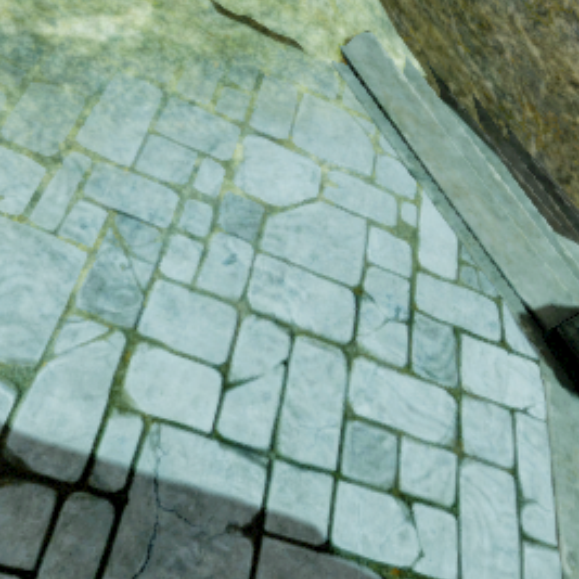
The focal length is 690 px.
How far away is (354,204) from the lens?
605cm

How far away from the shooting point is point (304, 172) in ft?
19.6

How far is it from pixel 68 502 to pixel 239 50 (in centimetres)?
411

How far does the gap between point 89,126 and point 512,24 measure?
857 centimetres

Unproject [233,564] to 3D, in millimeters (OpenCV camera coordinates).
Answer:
(-294, 1489, 4323)

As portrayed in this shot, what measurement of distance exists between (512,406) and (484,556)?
120cm

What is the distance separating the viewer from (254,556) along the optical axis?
14.4 feet

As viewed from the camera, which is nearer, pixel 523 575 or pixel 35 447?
pixel 35 447

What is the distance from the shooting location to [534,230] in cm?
713

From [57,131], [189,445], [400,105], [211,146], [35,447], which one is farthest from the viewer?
[400,105]

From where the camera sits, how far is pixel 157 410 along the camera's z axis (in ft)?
14.9

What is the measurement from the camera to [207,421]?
4.62m

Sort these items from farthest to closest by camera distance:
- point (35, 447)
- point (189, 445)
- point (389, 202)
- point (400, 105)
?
point (400, 105) > point (389, 202) > point (189, 445) > point (35, 447)

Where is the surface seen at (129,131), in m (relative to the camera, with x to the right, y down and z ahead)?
(-1.24, -1.26, 5.38)

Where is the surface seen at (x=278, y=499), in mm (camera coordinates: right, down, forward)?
(-45, 1230, 4599)

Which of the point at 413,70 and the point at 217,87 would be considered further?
the point at 413,70

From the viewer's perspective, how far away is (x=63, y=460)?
418 centimetres

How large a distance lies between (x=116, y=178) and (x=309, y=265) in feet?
5.27

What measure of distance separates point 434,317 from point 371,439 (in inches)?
50.4

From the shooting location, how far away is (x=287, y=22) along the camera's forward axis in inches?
267

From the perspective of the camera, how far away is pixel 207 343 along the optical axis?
4.86 meters

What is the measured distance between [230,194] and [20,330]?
1875 mm

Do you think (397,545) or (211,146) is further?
(211,146)
